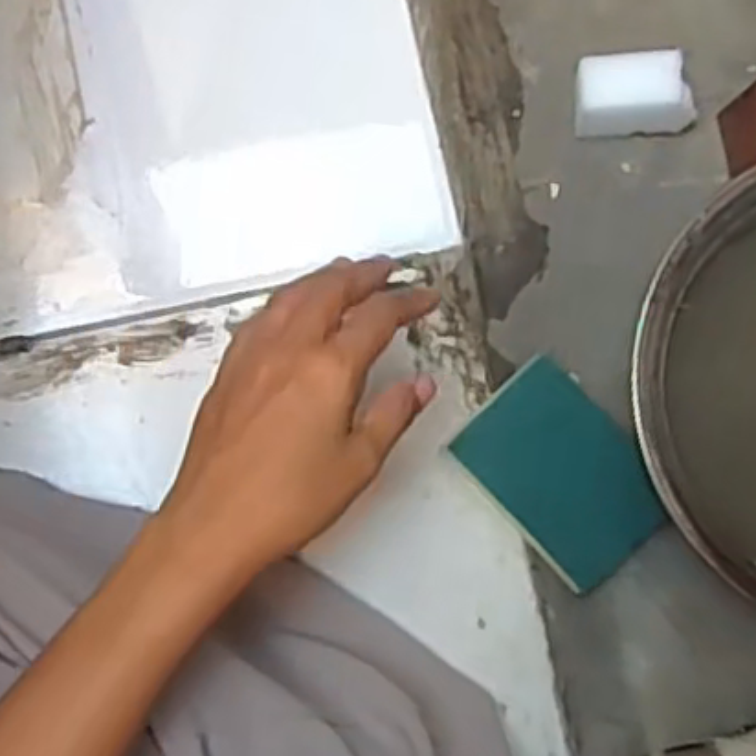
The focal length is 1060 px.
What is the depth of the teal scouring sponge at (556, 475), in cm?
54.3
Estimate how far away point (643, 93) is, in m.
0.542
